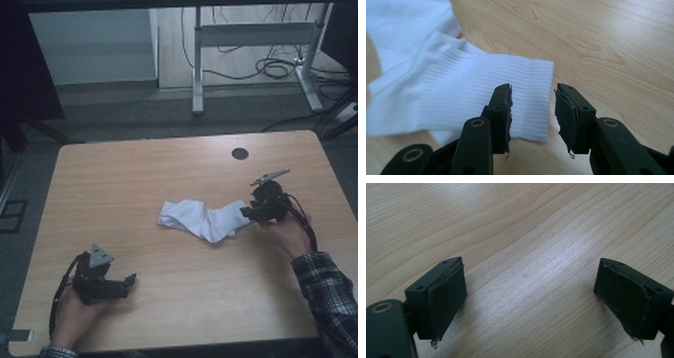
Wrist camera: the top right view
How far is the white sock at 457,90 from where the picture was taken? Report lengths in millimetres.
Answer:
133
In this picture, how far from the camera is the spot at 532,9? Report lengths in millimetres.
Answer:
177
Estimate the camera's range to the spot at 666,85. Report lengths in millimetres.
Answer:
140
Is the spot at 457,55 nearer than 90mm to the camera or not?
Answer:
no
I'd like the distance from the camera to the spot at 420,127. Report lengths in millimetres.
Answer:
123
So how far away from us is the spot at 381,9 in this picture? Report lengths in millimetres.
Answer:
145
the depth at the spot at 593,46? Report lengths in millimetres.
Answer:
157
